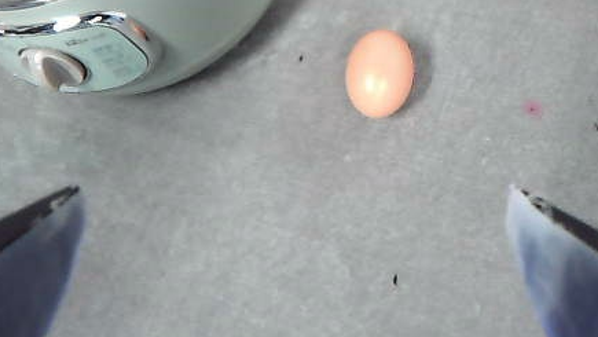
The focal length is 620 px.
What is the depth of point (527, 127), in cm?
37.4
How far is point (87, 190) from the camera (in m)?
0.437
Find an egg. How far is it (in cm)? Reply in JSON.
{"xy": [381, 73], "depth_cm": 37.6}
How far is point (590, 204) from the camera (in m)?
0.346
